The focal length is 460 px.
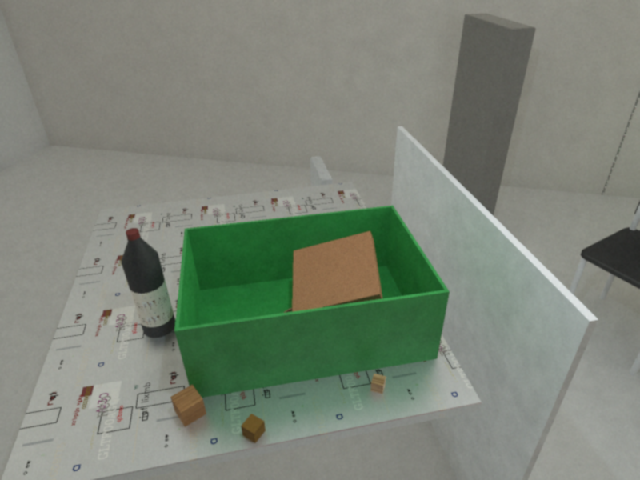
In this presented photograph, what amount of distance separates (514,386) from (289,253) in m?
0.73

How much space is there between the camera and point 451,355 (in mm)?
1166

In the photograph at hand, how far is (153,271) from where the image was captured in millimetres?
1130

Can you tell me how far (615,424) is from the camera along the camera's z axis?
6.318ft

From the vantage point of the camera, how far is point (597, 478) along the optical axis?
1.74 meters

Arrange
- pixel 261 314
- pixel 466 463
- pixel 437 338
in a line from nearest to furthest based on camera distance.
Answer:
pixel 437 338
pixel 261 314
pixel 466 463

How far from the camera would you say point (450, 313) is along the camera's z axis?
1617mm

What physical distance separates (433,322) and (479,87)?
2024 mm

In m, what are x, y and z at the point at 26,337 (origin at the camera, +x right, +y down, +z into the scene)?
(-1.526, 0.504, 2.394)

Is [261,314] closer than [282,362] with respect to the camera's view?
No

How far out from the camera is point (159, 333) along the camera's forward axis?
1.23 meters

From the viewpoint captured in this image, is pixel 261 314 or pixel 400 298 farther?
pixel 261 314

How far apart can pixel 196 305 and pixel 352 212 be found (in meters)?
0.51

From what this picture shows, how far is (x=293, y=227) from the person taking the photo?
1329 mm

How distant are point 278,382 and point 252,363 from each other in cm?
9.7

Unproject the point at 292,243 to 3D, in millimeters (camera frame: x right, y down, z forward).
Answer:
(-81, 11, 1359)

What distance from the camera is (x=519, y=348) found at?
1215 millimetres

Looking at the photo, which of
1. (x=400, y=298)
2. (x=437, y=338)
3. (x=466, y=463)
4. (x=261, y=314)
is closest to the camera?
(x=400, y=298)

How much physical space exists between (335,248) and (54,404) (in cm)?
75.8

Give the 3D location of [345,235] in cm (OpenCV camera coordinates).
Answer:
(7.5, -1.3, 137.9)

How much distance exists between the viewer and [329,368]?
1100 millimetres

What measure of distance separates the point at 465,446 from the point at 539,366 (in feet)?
2.14
